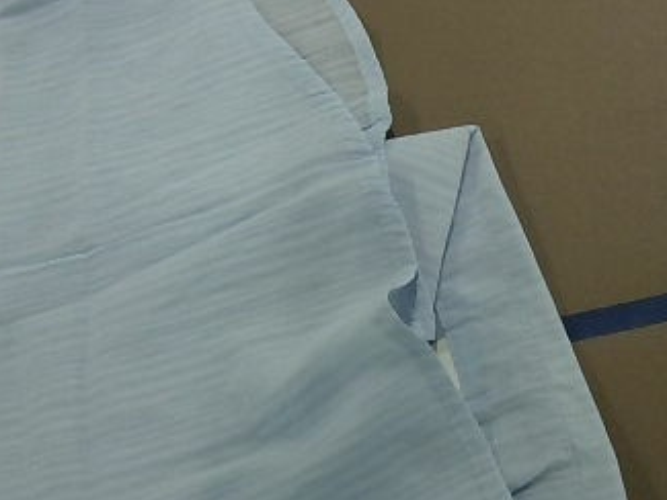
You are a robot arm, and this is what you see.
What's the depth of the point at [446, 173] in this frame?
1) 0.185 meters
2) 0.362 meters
2)

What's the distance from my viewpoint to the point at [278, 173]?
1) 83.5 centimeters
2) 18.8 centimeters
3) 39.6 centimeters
3)

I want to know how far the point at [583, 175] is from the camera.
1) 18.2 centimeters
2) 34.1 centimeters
2)

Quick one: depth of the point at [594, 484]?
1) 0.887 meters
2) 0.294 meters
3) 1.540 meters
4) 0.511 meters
2)

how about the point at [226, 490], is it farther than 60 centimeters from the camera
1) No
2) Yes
1)

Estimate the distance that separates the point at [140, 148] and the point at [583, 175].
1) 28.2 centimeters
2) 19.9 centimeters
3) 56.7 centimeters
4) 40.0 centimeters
2)

